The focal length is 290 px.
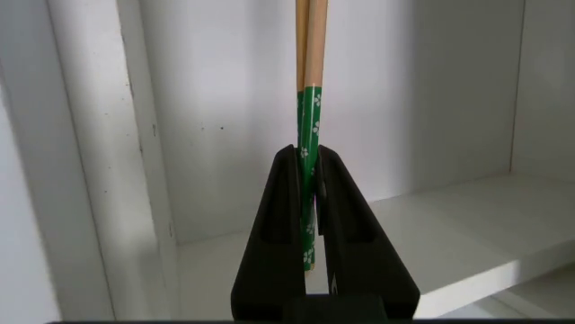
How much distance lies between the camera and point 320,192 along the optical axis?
0.335 ft

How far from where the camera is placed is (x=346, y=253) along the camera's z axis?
7.8 centimetres

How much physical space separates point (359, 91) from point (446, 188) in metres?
0.138

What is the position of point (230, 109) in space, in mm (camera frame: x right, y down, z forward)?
(-41, -43, 228)

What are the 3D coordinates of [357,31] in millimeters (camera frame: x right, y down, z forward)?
(64, -114, 250)

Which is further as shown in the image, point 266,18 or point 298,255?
point 266,18

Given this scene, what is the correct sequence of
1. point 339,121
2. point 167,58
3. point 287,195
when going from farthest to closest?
point 339,121
point 167,58
point 287,195

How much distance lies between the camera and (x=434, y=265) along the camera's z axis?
0.564 feet

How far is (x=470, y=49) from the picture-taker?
0.282 m

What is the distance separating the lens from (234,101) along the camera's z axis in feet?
0.748

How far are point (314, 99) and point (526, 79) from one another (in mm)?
319

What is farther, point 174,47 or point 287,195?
point 174,47

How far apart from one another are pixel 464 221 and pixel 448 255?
0.056m

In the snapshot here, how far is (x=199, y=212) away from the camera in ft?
0.767

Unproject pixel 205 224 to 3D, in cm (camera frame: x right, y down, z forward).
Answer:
(-6.3, 4.8, 23.6)

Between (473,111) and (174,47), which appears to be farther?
(473,111)

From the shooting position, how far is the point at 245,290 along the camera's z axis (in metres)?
0.070

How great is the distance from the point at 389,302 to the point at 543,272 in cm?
17.3

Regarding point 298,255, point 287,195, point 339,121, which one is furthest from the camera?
point 339,121

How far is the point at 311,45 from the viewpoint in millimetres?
103

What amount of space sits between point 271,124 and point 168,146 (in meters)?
0.082

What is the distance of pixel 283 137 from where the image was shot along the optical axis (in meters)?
0.245

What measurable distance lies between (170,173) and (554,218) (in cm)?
28.8
